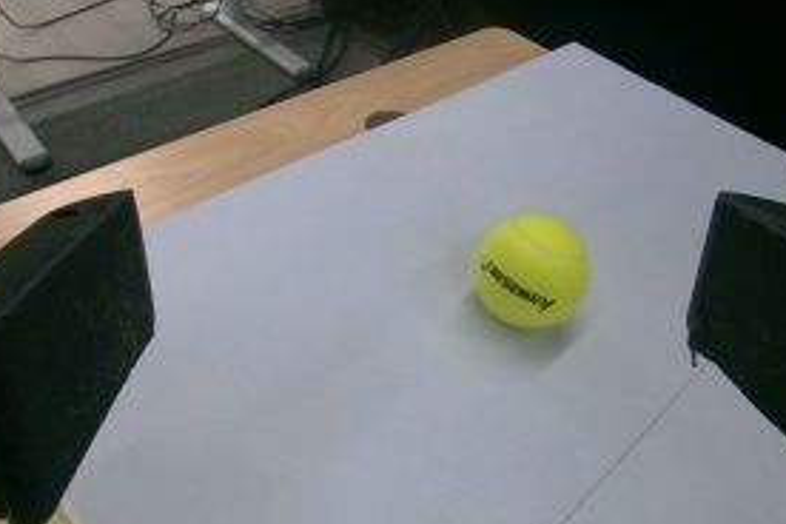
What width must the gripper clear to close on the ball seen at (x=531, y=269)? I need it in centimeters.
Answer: 6.5 cm
